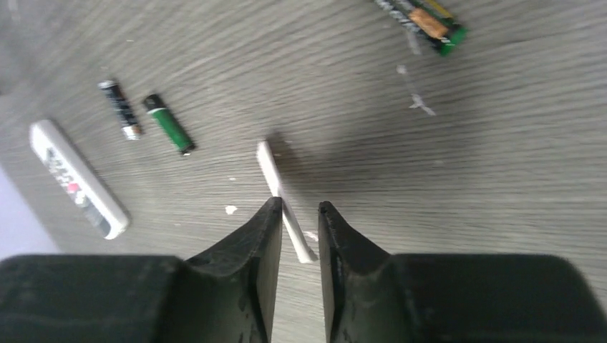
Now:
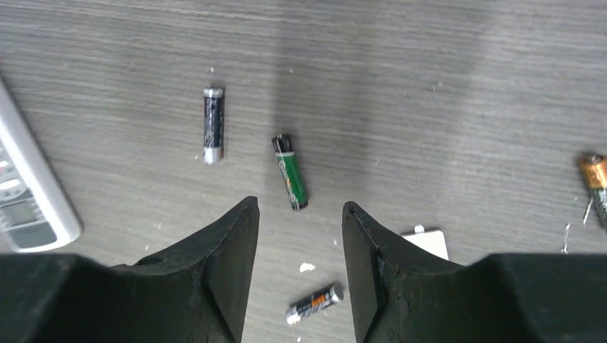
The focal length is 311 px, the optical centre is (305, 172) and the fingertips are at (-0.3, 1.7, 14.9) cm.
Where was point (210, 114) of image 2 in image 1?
[111, 102]
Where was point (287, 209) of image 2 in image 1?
[190, 159]
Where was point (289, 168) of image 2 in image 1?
[161, 121]
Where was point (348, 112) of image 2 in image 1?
[171, 53]
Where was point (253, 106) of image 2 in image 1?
[135, 82]
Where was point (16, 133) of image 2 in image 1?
[73, 162]
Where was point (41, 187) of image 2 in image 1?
[93, 192]
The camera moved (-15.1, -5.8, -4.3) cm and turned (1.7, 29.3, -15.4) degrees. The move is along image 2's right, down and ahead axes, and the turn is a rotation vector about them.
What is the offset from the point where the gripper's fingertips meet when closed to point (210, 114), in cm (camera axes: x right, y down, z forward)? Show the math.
In image 1: (111, 102)
Lens distortion: small
Without the rotation = (111, 102) rotated by (-1.7, -29.3, 15.4) degrees = (-194, -47)
Disparity in x = -194 - 210 = -404 px
Pixels from centre = -194 - 305 = -499 px
Depth = (focal length * move right - pixels from centre * move ahead) / disparity = (311 * (-15.1) - (-499) * (-4.3)) / (-404) = (-4696.1 - 2145.7) / (-404) = -6841.8 / (-404) = 16.9 cm
Right of the camera = (x - centre x) * depth / focal length = (210 - 305) * 16.9 / 311 = -5.2 cm
Down from the camera = (y - centre y) * depth / focal length = (114 - 172) * 16.9 / 311 = -3.2 cm
Offset = (right, down, depth) - fingertips = (-5.2, -3.2, 16.9) - (-0.3, 1.7, 14.9) = (-4.9, -4.9, 2.0) cm
If I closed now, would that point be between the fingertips? no
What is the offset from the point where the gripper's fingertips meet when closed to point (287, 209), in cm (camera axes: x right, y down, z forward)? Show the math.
In image 1: (190, 159)
Lens distortion: small
Without the rotation = (190, 159) rotated by (-1.7, -29.3, 15.4) degrees = (-45, 94)
Disparity in x = -45 - 287 = -332 px
Pixels from centre = -45 - 305 = -350 px
Depth = (focal length * move right - pixels from centre * move ahead) / disparity = (311 * (-15.1) - (-350) * (-4.3)) / (-332) = (-4696.1 - 1505) / (-332) = -6201.1 / (-332) = 18.7 cm
Right of the camera = (x - centre x) * depth / focal length = (287 - 305) * 18.7 / 311 = -1.1 cm
Down from the camera = (y - centre y) * depth / focal length = (209 - 172) * 18.7 / 311 = 2.2 cm
Offset = (right, down, depth) - fingertips = (-1.1, 2.2, 18.7) - (-0.3, 1.7, 14.9) = (-0.8, 0.5, 3.8) cm
If I closed now, would that point be between the fingertips? no
